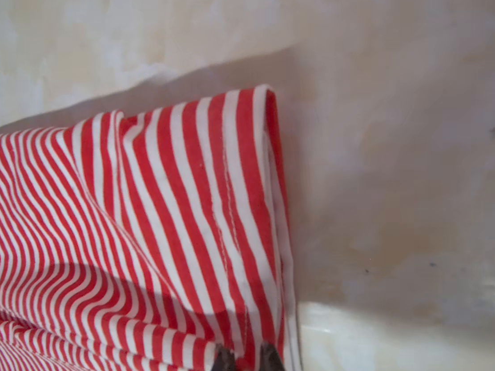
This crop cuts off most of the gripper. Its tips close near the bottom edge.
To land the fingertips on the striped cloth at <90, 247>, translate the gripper 7.2 cm left, 0.1 cm up and 5.5 cm forward.
